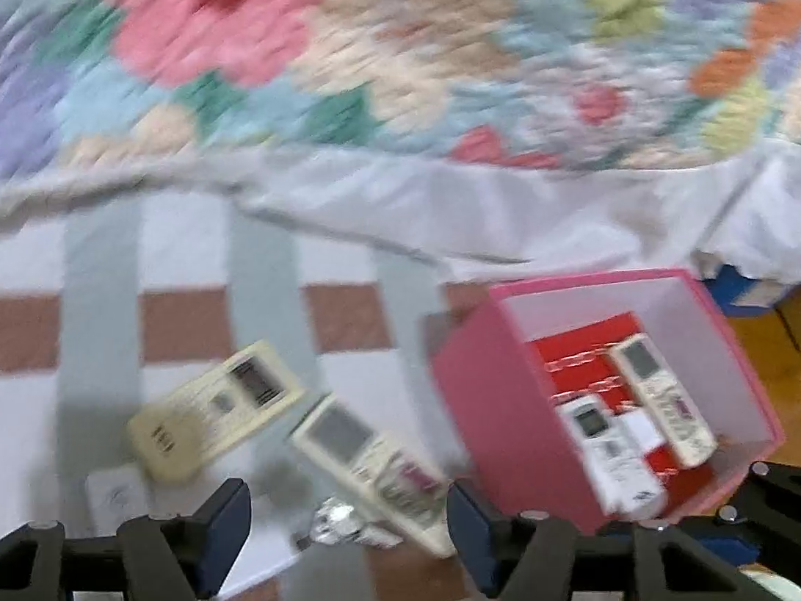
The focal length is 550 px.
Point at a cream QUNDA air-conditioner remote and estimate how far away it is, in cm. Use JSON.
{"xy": [391, 484], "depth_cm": 37.0}
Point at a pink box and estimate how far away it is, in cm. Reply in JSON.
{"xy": [497, 391], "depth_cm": 37.4}
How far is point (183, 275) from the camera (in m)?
0.423
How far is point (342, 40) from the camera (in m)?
0.351
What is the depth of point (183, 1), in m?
0.301
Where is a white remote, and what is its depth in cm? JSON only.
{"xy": [628, 487], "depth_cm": 38.7}
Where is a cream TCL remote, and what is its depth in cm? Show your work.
Location: (175, 434)
Endpoints: (191, 381), (236, 444)
Size in the image = sqrt((236 - 191)**2 + (444 - 381)**2) = 77 px
True size ~ 5.3 cm
Distance from the camera = focal length * true size / size in the image = 550 * 5.3 / 77 = 37.9 cm
